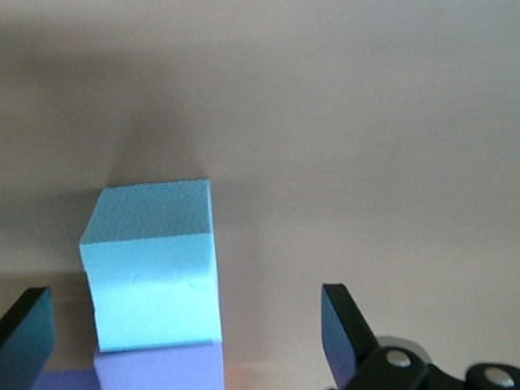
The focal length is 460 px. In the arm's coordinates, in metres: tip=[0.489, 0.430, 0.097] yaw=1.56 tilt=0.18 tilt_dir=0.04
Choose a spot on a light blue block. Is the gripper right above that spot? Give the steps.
Light blue block: pixel (155, 280)
Spot straight below the gripper: (191, 232)
Offset right in the picture ≈ -0.017 m
Offset up in the picture ≈ -0.021 m
Picture right, in the arm's axes = (cos(yaw), sin(yaw)) = (cos(1.56), sin(1.56)) = (0.011, 1.000)
Picture up, in the arm's axes = (-sin(yaw), cos(yaw)) = (-1.000, 0.011)
Move = offset right × picture right + offset up × picture up = -0.017 × (0.011, 1.000) + (-0.021) × (-1.000, 0.011) = (0.021, -0.017) m
New position = tip + move = (0.489, 0.430) + (0.021, -0.017) = (0.510, 0.413) m
Distance to move = √(0.021² + (-0.017)²) = 0.027 m
Lined up (within 0.02 m)? 0.027 ≥ 0.02, so no
